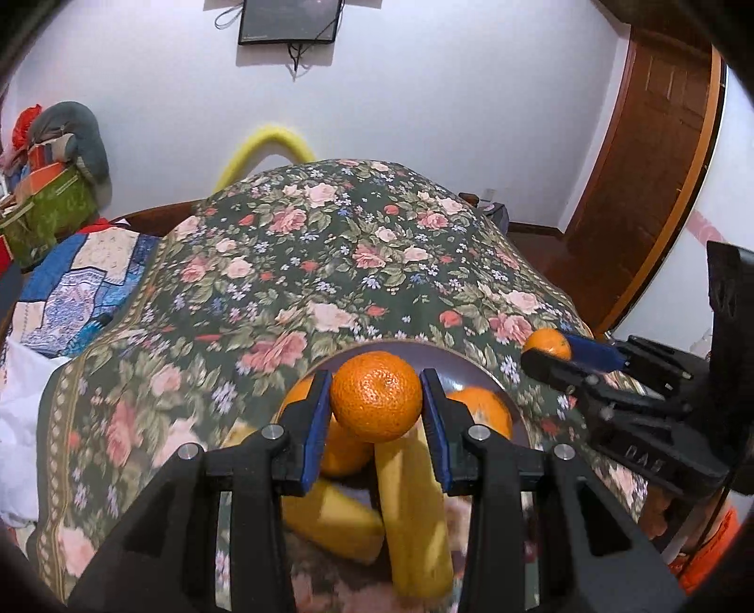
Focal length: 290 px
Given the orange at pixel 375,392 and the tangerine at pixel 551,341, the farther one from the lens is the tangerine.
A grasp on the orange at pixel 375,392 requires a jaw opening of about 3.4 cm.
